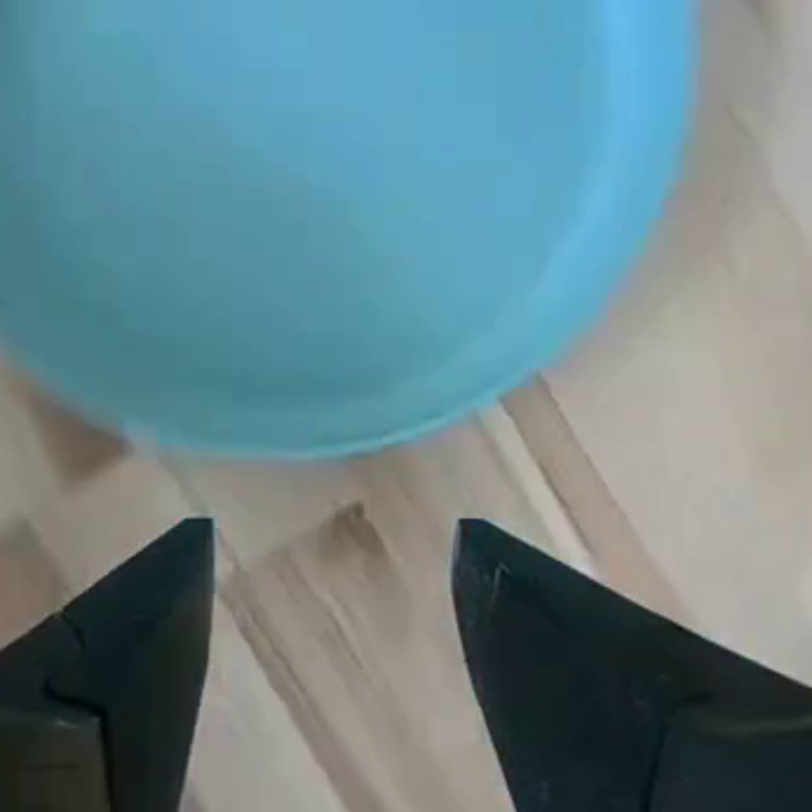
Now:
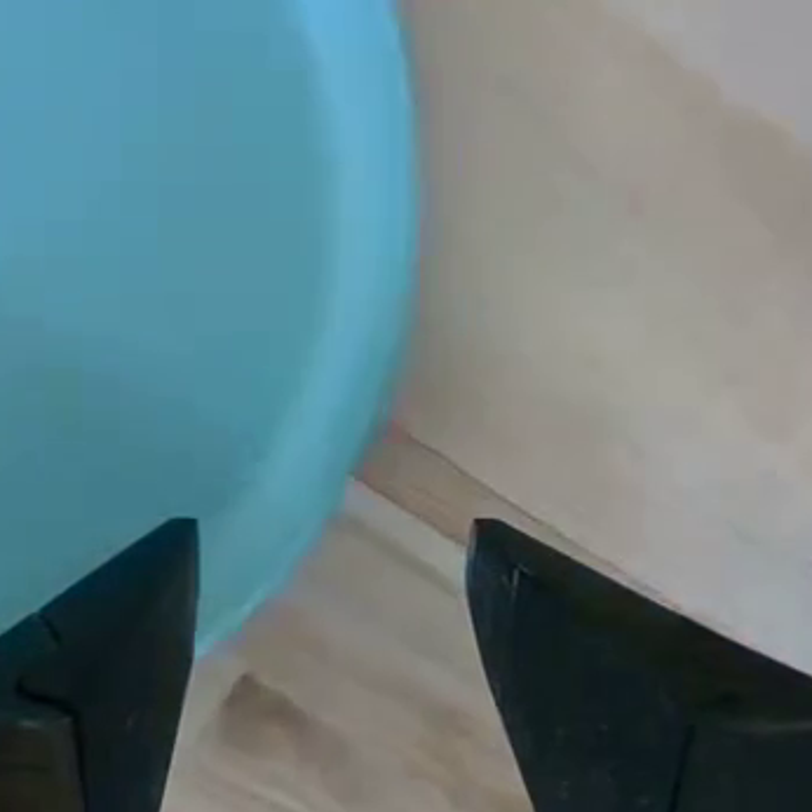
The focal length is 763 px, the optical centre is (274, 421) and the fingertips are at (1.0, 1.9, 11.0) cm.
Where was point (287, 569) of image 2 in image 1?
[425, 436]
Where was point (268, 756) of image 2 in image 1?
[345, 571]
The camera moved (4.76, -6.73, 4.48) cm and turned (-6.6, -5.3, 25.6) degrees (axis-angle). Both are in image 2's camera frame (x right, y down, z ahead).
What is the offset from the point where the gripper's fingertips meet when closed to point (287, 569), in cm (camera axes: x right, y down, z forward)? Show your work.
Match in image 1: (425, 436)
Lens distortion: small
Corrected for the turn = (425, 436) rotated by (6.6, 5.3, -25.6) degrees = (471, 265)
Disparity in y = 265 - 569 = -304 px
Pixels from centre = 265 - 421 = -156 px
Depth = (focal length × move down - pixels from centre × move ahead) / disparity = (763 × (-6.73) - (-156) × 4.48) / (-304) = (-5134.99 - (-698.88)) / (-304) = -4436.11 / (-304) = 14.6 cm
Right of the camera = (x - centre x) × depth / focal length = (287 - 274) × 14.6 / 763 = 0.2 cm
Down from the camera = (y - centre y) × depth / focal length = (569 - 421) × 14.6 / 763 = 2.8 cm
Offset = (right, down, depth) - fingertips = (0.2, 2.8, 14.6) - (1.0, 1.9, 11.0) = (-0.8, 0.9, 3.6) cm
Would the fingertips close on that exact spot? no
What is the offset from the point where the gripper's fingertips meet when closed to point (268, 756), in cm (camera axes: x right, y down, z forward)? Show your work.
Match in image 1: (345, 571)
Lens distortion: small
Corrected for the turn = (345, 571) rotated by (6.6, 5.3, -25.6) degrees = (452, 425)
Disparity in y = 425 - 756 = -331 px
Pixels from centre = 425 - 421 = 4 px
Depth = (focal length × move down - pixels from centre × move ahead) / disparity = (763 × (-6.73) - 4 × 4.48) / (-331) = (-5134.99 - 17.92) / (-331) = -5152.91 / (-331) = 15.6 cm
Right of the camera = (x - centre x) × depth / focal length = (268 - 274) × 15.6 / 763 = -0.1 cm
Down from the camera = (y - centre y) × depth / focal length = (756 - 421) × 15.6 / 763 = 6.8 cm
Offset = (right, down, depth) - fingertips = (-0.1, 6.8, 15.6) - (1.0, 1.9, 11.0) = (-1.1, 4.9, 4.6) cm
Would the fingertips close on that exact spot? no
